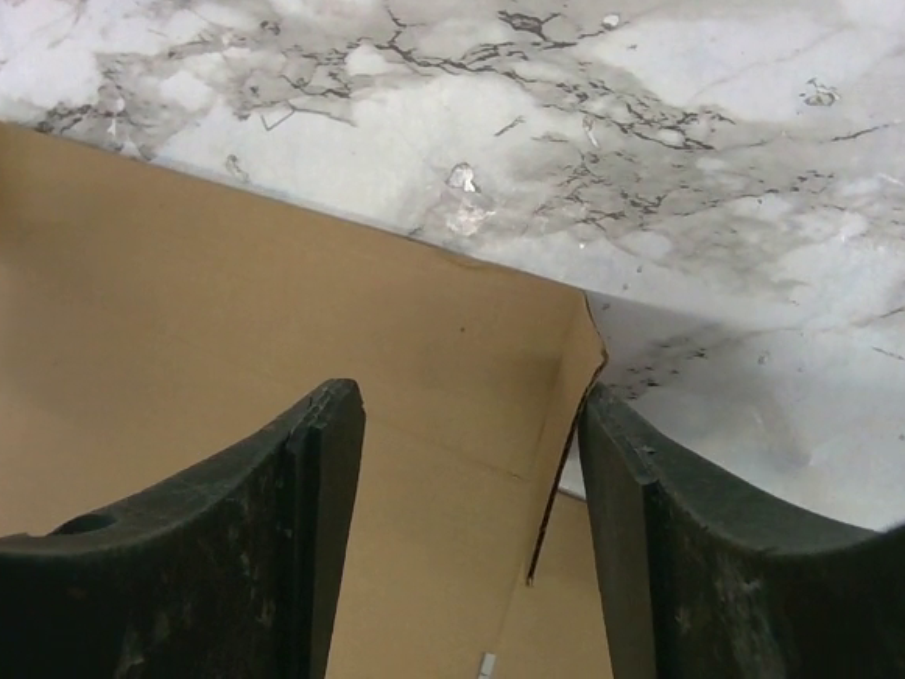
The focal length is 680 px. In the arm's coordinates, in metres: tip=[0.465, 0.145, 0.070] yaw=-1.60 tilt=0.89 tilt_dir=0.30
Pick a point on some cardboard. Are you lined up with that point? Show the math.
Cardboard: at (58, 360)
Where the gripper would land if it went straight down: (540, 365)
Offset right in the picture ≈ -0.201 m
Offset up in the picture ≈ -0.007 m
Picture right, in the arm's axes = (cos(yaw), sin(yaw)) = (cos(-1.60), sin(-1.60)) = (-0.029, -1.000)
Picture up, in the arm's axes = (-sin(yaw), cos(yaw)) = (1.000, -0.029)
Move = offset right * picture right + offset up * picture up = -0.201 * (-0.029, -1.000) + (-0.007) * (1.000, -0.029) = (-0.001, 0.201) m
Goal = tip + move = (0.465, 0.145) + (-0.001, 0.201) = (0.464, 0.346) m
Distance to move = sqrt((-0.001)^2 + 0.201^2) = 0.201 m
Lined up (within 0.02 m)? 0.201 >= 0.02, so no
